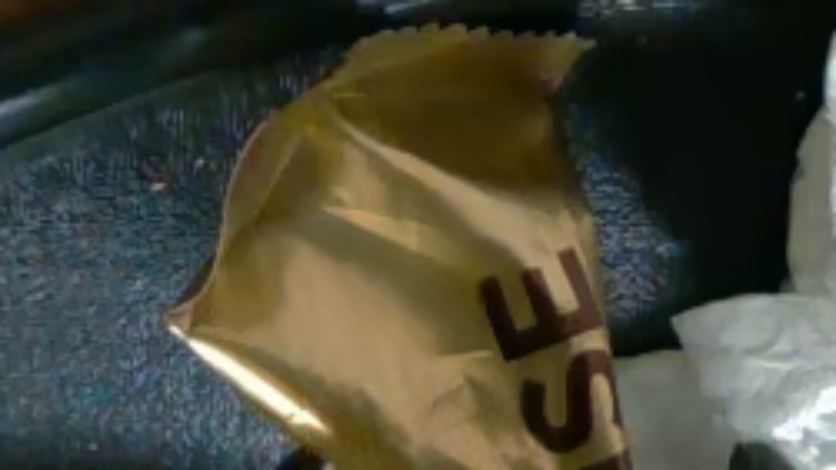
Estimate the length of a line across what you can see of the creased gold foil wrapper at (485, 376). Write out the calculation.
True span ≈ 2.7 cm
Opposite edges: (254, 404), (611, 362)
Apparent span = √((611 - 254)² + (404 - 362)²) = 359 px
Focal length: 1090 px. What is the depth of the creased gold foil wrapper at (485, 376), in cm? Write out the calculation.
Distance from the camera = focal length × true span / apparent span = 1090 × 2.7 / 359 = 8.2 cm
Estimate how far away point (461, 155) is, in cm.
8.2
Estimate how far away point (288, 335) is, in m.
0.080
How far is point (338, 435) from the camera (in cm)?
8.0
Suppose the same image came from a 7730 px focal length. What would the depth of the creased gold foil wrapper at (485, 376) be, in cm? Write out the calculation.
Distance from the camera = focal length × true span / apparent span = 7730 × 2.7 / 359 = 58.1 cm
